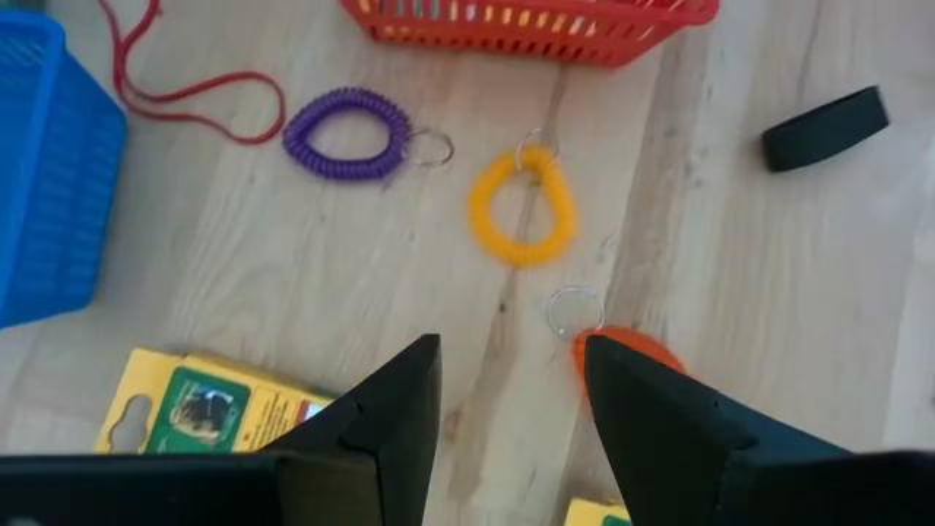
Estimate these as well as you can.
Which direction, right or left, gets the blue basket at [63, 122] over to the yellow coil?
right
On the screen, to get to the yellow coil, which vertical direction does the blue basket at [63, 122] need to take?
down
